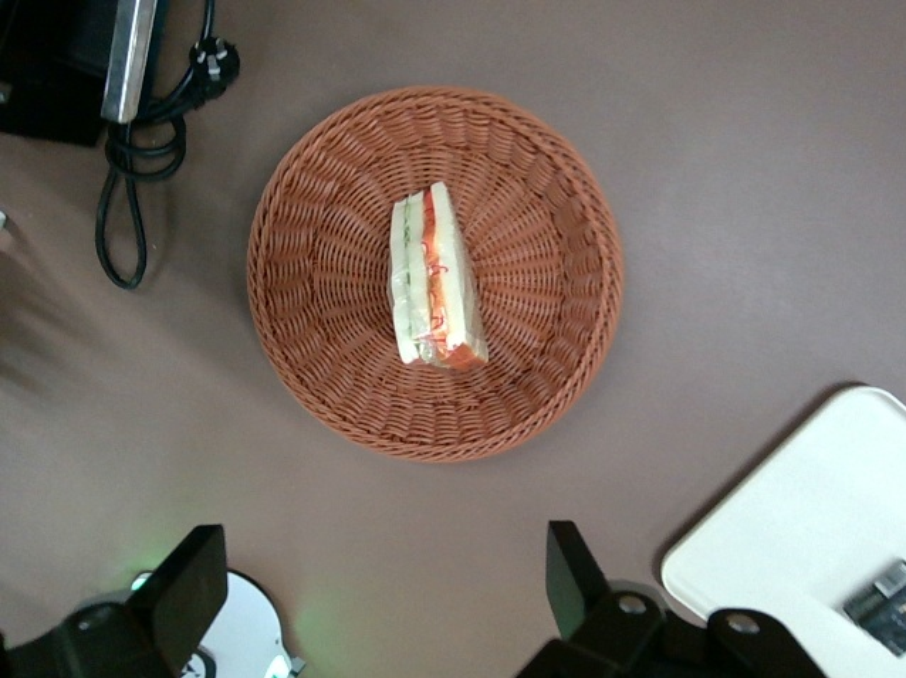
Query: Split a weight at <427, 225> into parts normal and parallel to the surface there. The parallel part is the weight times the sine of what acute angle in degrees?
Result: 49
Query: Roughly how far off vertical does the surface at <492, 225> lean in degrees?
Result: 78
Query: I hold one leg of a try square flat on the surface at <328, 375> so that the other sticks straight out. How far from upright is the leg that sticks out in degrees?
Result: 59
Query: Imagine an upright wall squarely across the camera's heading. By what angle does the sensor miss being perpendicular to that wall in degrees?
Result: 15
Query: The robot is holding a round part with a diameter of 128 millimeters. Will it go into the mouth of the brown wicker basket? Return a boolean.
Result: True
